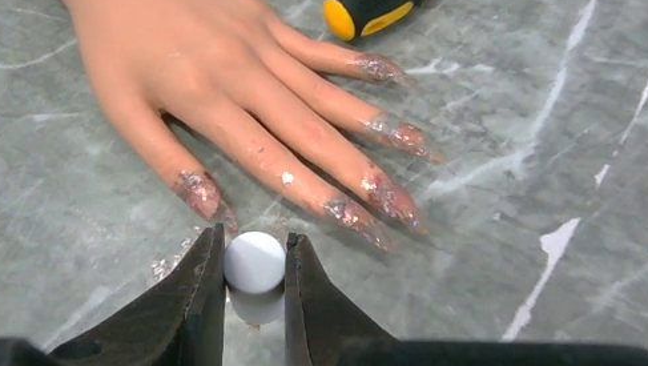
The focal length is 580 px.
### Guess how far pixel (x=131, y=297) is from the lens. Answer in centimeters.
Pixel (x=131, y=297) sits about 23.5 cm away.

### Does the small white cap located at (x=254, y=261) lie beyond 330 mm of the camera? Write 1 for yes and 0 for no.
0

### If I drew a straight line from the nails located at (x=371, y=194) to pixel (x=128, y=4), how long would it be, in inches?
Close to 5.1 in.

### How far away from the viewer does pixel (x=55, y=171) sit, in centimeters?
Approximately 25.0 cm.

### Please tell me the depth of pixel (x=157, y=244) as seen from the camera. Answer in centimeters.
24.2 cm.

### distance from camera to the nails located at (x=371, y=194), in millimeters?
It's 233 mm away.

